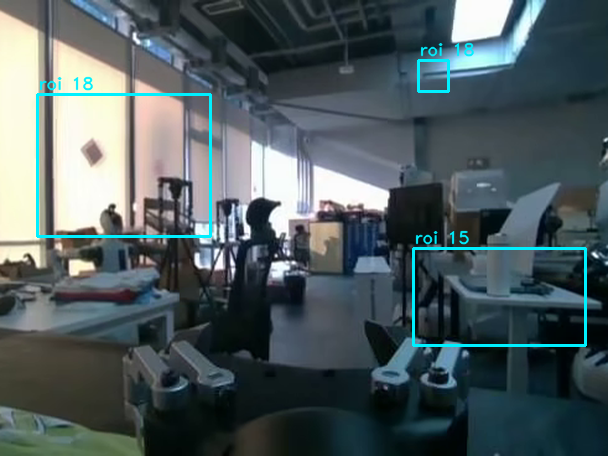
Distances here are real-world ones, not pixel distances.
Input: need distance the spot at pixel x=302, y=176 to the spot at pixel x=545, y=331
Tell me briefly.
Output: Just about 492 centimetres.
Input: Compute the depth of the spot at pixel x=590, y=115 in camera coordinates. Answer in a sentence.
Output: The spot at pixel x=590, y=115 sits about 706 centimetres away.
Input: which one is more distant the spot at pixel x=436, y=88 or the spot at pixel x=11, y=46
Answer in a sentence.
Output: The spot at pixel x=436, y=88 is farther.
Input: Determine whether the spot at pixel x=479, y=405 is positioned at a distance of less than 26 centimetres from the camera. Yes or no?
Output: no
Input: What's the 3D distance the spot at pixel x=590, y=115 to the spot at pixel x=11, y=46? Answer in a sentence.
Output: It's about 816 centimetres.
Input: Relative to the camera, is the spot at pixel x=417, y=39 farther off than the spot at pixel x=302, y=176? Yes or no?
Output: no
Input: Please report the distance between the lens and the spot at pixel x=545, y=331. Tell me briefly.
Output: About 338 centimetres.
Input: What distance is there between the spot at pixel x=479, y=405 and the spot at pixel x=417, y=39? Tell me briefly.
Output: Around 618 centimetres, point to point.
